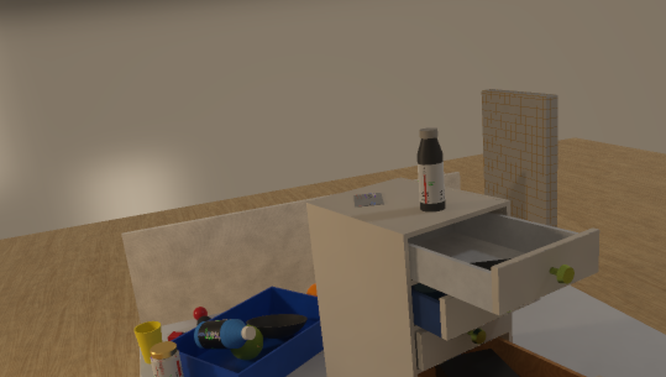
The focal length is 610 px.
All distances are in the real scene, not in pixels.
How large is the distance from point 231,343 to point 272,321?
0.840 feet

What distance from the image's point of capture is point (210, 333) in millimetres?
1357

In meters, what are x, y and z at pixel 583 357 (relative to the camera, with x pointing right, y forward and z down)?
(0.537, 1.311, 0.364)

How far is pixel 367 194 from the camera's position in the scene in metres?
1.205

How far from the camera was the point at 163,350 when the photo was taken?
4.170ft

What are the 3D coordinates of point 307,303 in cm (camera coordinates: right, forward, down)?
(-6.9, 159.4, 30.4)

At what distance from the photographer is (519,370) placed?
1103 millimetres

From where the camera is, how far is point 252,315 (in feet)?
5.287

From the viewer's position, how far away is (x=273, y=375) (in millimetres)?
1312

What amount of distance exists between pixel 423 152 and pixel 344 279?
28.4 centimetres

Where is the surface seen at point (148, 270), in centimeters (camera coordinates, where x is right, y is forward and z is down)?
(-58.6, 191.2, 26.1)

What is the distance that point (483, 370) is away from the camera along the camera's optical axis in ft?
3.508

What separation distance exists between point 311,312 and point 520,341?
1.714 feet

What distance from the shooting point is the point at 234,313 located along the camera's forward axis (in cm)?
155.7

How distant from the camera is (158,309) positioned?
76.62 inches
